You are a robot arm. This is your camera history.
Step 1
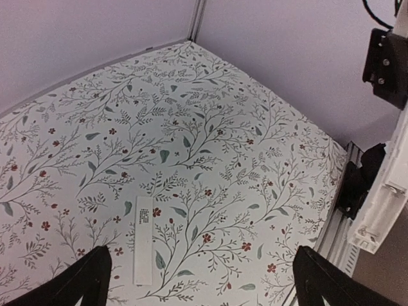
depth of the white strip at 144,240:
32.2 cm.
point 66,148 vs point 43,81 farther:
Point 43,81.
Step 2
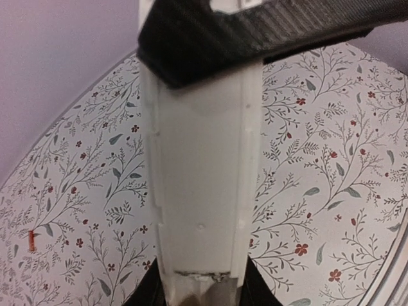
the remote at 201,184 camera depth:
5.4 cm.
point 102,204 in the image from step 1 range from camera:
34.1 cm.
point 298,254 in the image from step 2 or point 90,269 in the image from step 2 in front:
Point 298,254 in the image from step 2.
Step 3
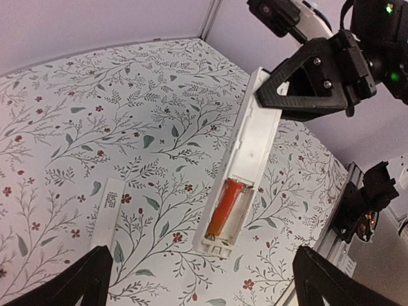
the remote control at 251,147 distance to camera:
15.6 cm.
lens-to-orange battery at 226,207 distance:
14.9 cm.
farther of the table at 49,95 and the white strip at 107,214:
The table.
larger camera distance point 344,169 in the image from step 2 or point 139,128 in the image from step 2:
Point 139,128 in the image from step 2.
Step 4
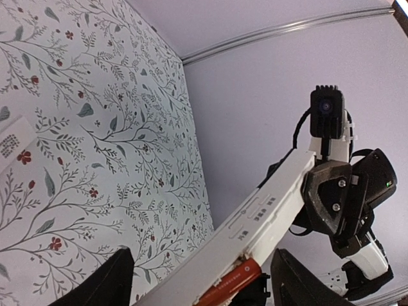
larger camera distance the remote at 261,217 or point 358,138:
Point 358,138.
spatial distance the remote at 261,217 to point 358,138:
67.8 cm.
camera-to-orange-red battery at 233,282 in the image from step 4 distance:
8.6 cm.
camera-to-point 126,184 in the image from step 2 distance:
35.2 cm.
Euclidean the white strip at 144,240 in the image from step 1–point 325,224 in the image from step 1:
38.0 cm.
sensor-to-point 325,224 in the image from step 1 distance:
42.2 cm.
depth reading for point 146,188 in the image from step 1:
38.2 cm.
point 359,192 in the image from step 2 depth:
26.7 cm.
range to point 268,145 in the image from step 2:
33.6 cm.
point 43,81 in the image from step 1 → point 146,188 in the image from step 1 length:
42.1 cm.
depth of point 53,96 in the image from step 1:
45.3 cm.
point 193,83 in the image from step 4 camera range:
80.5 cm.
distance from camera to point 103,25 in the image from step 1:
50.0 cm.
